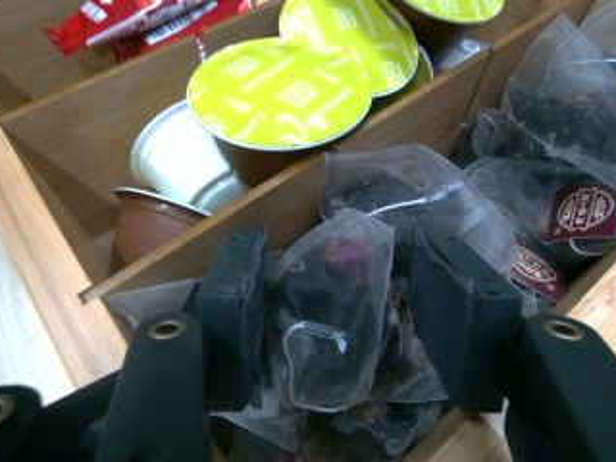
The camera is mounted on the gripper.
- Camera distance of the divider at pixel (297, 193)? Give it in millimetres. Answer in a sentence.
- It's 115 mm away.
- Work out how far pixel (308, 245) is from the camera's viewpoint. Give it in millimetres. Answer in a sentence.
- I'd say 85 mm.
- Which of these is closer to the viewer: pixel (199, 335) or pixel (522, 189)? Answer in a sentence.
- The nearer one is pixel (199, 335).
